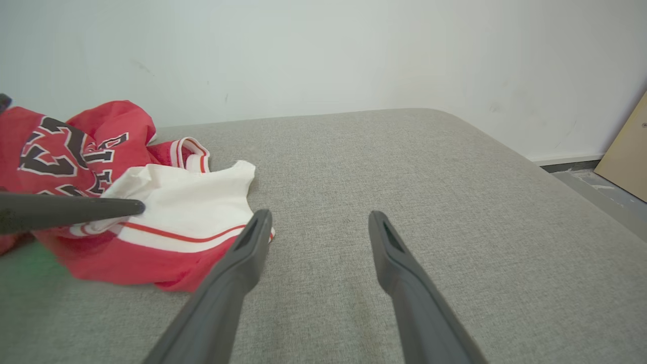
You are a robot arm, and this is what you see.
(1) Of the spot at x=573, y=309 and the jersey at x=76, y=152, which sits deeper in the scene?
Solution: The jersey at x=76, y=152 is the more distant one.
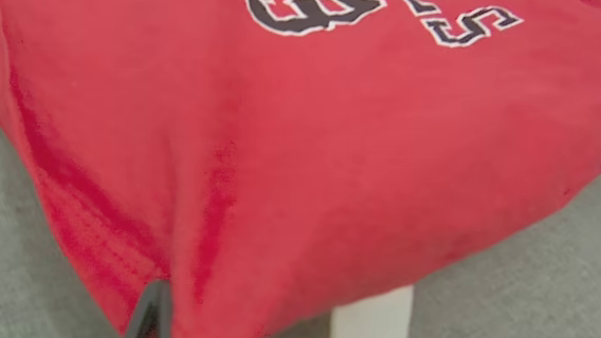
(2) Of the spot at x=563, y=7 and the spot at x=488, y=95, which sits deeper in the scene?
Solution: The spot at x=563, y=7 is the more distant one.
